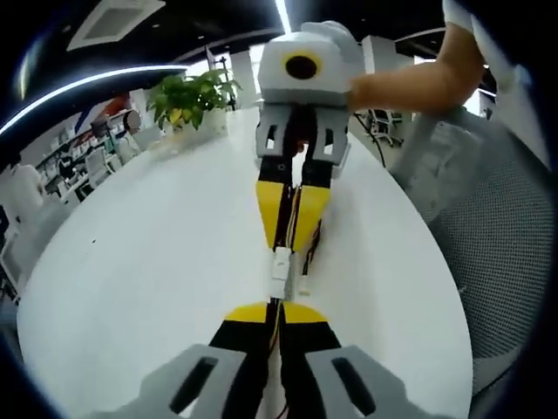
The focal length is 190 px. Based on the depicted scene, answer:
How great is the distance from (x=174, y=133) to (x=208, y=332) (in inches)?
27.55

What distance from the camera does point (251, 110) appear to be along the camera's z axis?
1.353 metres

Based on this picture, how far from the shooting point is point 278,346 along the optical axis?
11.3 cm

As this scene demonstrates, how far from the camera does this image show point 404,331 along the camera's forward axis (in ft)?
0.330

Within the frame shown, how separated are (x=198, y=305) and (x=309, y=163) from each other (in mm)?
158

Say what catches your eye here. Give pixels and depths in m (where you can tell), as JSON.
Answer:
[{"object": "grey mesh chair", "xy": [497, 253]}, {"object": "white pot", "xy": [214, 122], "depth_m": 0.612}, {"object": "leafy green plant", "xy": [187, 97], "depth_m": 0.501}, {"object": "round white table", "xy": [131, 262], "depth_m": 0.196}, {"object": "small white connector", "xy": [281, 263], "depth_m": 0.131}]

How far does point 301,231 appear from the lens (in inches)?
4.99

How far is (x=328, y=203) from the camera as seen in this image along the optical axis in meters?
0.242

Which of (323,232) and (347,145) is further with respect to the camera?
(323,232)

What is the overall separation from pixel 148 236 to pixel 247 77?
5.839m

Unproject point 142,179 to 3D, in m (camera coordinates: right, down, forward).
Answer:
(-0.430, -0.120, 0.466)

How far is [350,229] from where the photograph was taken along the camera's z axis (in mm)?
200

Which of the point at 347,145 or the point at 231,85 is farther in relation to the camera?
the point at 231,85

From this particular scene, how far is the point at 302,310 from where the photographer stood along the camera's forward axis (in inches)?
3.72

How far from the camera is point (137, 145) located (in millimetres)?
1103

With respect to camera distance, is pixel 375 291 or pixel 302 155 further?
pixel 302 155

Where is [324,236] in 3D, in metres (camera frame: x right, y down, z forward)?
(0.052, 0.022, 0.197)

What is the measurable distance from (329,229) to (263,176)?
10.7 centimetres
